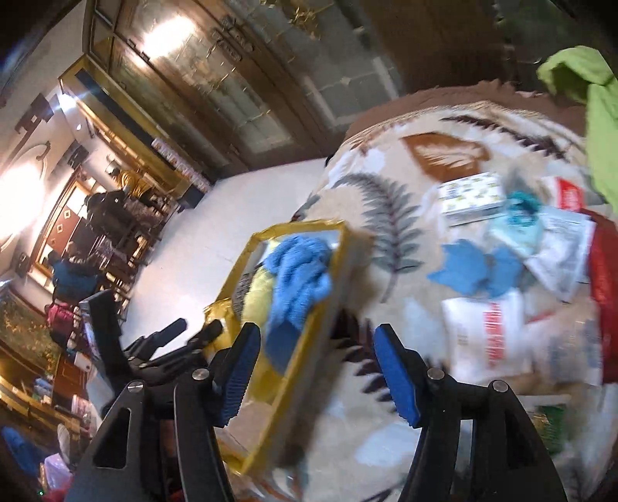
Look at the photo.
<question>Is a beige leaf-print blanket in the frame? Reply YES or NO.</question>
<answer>YES</answer>
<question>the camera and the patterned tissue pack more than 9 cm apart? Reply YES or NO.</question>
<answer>YES</answer>
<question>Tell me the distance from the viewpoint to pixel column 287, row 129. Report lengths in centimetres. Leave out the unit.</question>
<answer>127.7</answer>
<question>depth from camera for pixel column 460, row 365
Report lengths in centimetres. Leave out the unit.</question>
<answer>16.1</answer>
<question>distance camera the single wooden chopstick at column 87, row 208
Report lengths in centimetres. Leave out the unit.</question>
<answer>Not visible</answer>
